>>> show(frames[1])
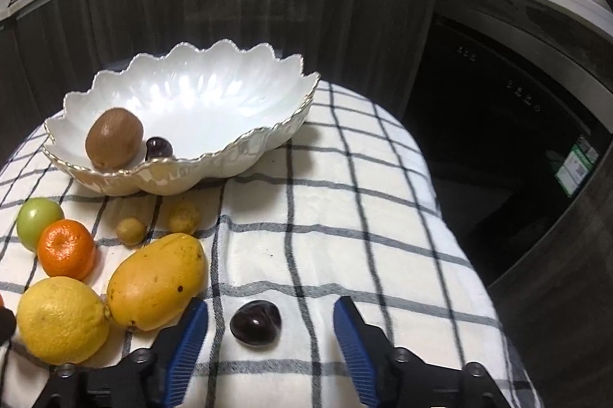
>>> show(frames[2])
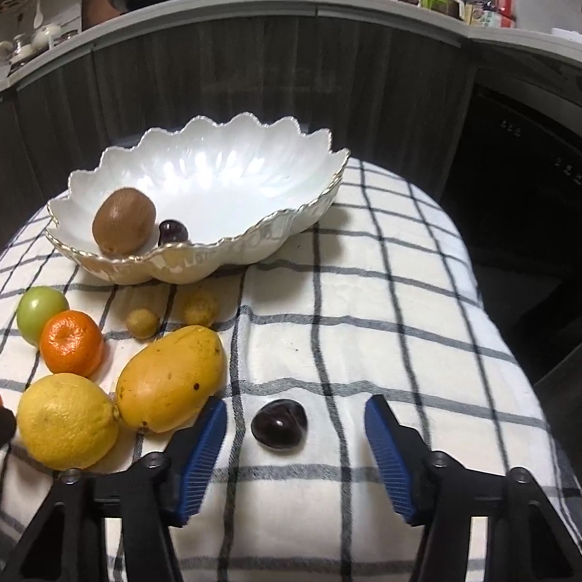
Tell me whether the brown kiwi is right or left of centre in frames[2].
left
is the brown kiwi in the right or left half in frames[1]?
left
